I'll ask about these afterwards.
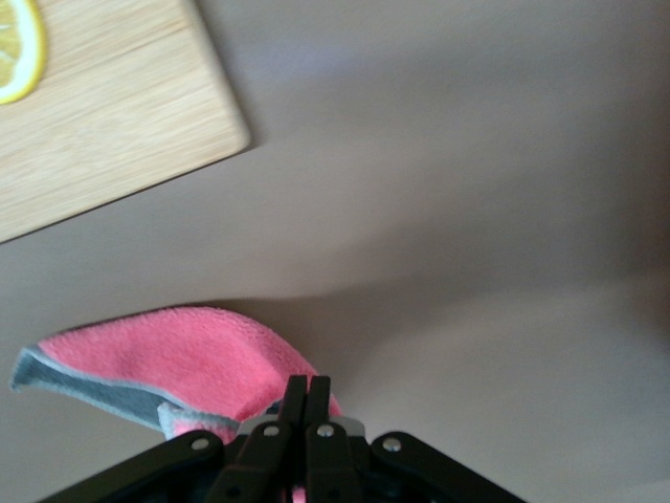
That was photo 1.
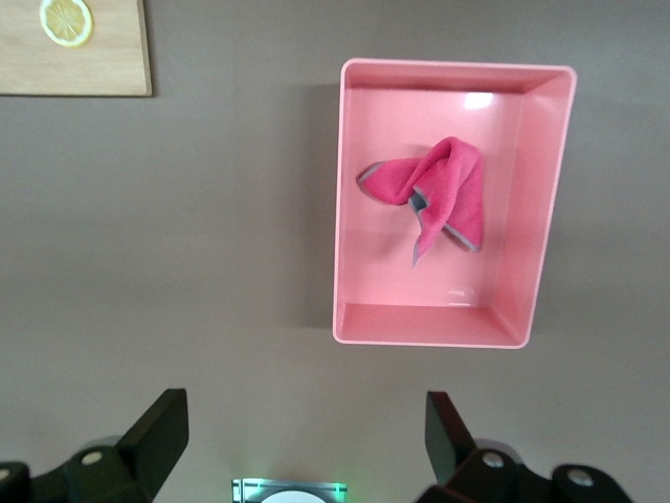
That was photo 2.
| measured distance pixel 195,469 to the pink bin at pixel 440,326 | 48.6cm |
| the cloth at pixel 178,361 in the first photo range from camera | 22.4cm |
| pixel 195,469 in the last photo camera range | 68.1cm |
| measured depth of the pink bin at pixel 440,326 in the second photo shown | 53.5cm |
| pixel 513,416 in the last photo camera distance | 64.3cm |
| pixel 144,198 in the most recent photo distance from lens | 55.1cm |
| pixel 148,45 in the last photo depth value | 49.7cm |
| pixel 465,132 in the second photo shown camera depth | 52.5cm |
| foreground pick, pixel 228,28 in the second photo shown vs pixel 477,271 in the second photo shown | Pixel 228,28 in the second photo shown |
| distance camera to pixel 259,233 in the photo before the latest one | 21.6cm |
